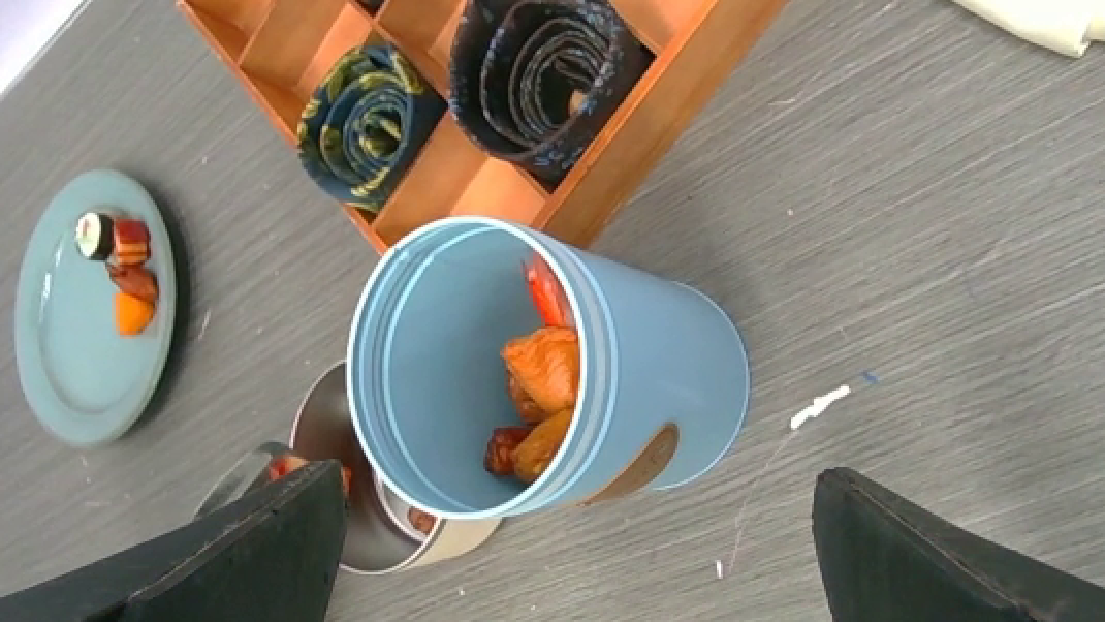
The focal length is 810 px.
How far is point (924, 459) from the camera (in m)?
0.347
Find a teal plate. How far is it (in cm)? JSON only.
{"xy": [91, 377], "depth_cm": 64.4}
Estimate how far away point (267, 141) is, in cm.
56.5
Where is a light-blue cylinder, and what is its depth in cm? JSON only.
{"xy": [445, 298], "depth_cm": 32.5}
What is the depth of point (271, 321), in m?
0.555
